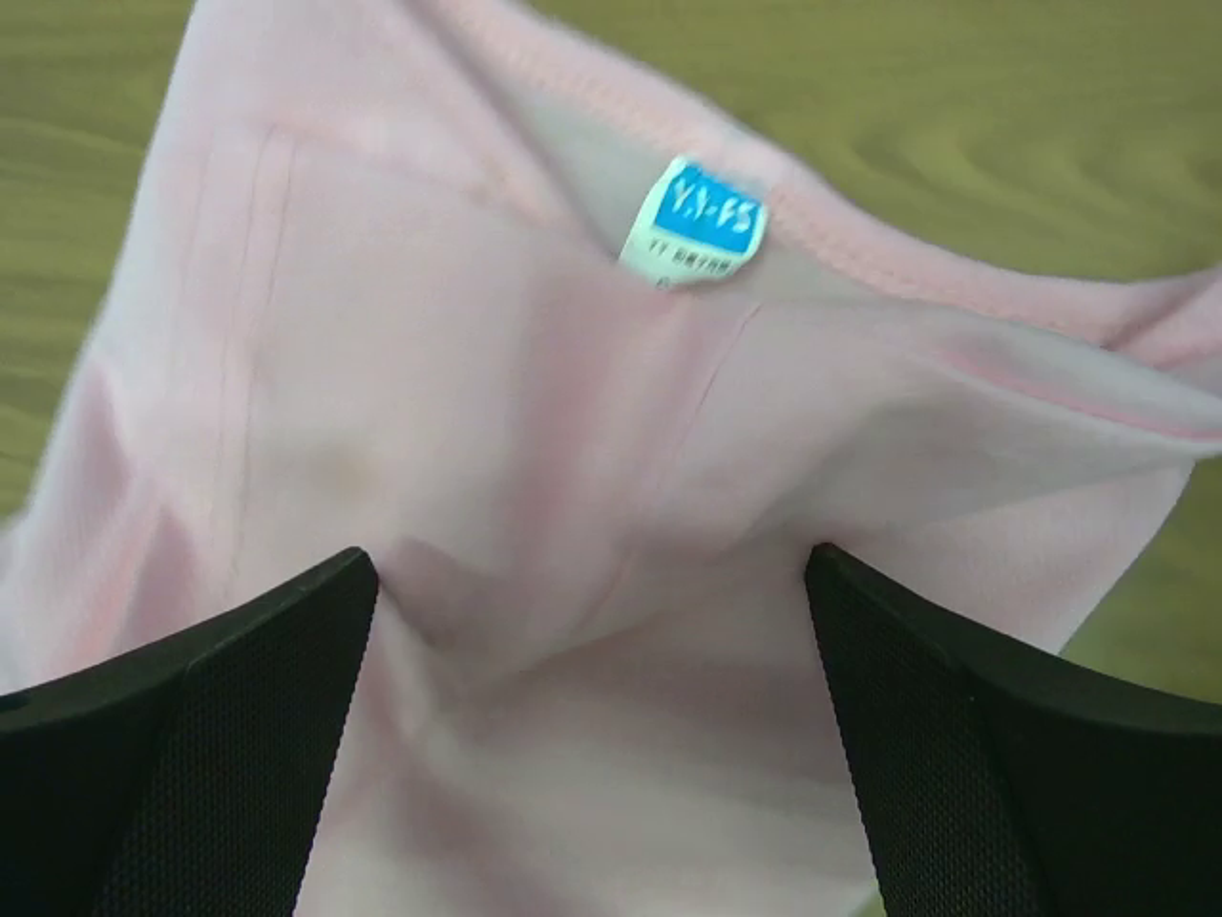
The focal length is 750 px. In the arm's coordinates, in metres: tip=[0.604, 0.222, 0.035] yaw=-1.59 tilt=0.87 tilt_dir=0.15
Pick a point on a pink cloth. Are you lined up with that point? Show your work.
Pink cloth: pixel (375, 335)
Going straight down, the gripper lands at: (586, 561)
Error right in the picture ~ -0.045 m
Error up in the picture ~ 0.046 m
Picture right, in the arm's axes = (cos(yaw), sin(yaw)) = (cos(-1.59), sin(-1.59)) = (-0.019, -1.000)
Picture up, in the arm's axes = (-sin(yaw), cos(yaw)) = (1.000, -0.019)
Move = error right * picture right + error up * picture up = -0.045 * (-0.019, -1.000) + 0.046 * (1.000, -0.019) = (0.047, 0.044) m
Goal = tip + move = (0.604, 0.222) + (0.047, 0.044) = (0.651, 0.266) m
Length of the move = sqrt(0.047**2 + 0.044**2) = 0.064 m
Lined up (within 0.02 m)? 0.064 >= 0.02, so no
